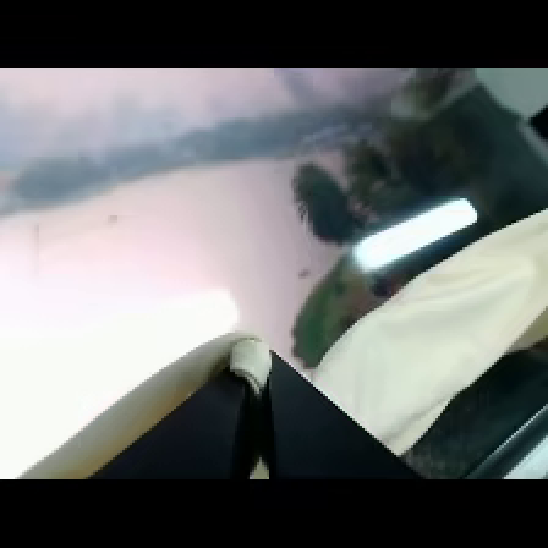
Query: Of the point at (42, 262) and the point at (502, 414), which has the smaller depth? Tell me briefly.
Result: The point at (42, 262).
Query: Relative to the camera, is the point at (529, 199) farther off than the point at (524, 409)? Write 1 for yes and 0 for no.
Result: 1
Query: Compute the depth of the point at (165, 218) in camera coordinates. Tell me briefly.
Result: The camera is 70.0 cm from the point at (165, 218).
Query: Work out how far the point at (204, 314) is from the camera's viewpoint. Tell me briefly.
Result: It's about 65.9 cm away.
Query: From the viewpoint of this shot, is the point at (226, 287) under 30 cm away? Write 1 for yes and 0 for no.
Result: 0
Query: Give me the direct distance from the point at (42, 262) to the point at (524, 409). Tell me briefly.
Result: Roughly 66.5 cm in a straight line.
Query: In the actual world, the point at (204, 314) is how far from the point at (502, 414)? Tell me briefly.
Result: About 44.3 cm, straight-line.
